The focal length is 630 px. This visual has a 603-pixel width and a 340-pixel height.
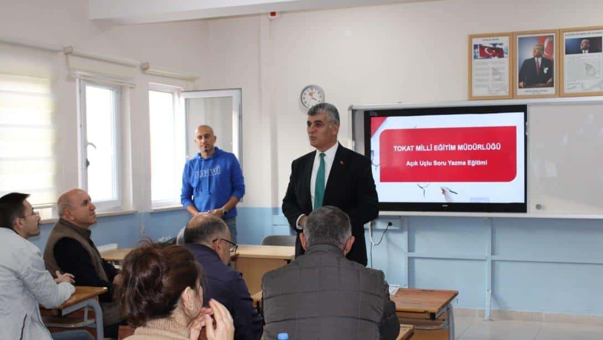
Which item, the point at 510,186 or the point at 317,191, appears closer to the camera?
the point at 317,191

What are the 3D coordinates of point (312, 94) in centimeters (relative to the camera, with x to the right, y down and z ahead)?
(12, -82, 684)

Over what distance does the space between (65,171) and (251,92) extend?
2450mm

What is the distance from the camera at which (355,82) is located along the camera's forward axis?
21.9ft

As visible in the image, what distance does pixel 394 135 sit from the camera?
6270 millimetres

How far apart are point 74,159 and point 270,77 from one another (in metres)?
2.43

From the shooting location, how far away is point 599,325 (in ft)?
19.1

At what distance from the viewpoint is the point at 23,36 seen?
16.1ft

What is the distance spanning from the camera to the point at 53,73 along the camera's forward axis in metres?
5.21

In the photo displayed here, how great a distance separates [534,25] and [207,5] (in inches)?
122

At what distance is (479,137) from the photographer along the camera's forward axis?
6027mm

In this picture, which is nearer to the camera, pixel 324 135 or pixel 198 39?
pixel 324 135

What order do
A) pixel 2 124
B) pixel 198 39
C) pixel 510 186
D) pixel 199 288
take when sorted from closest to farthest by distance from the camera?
1. pixel 199 288
2. pixel 2 124
3. pixel 510 186
4. pixel 198 39

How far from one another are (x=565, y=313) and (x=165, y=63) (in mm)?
4710

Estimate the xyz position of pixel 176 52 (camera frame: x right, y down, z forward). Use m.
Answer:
(-1.36, -1.28, 6.87)

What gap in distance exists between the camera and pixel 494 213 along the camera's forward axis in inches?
233

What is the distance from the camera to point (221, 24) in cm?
727

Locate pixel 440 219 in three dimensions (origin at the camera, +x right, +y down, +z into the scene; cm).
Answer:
(139, 49, 632)

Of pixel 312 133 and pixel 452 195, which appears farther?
pixel 452 195

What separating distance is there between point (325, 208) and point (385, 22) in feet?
14.6

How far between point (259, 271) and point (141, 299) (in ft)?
11.9

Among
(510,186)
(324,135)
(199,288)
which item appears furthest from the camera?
(510,186)

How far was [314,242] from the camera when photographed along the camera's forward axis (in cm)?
233
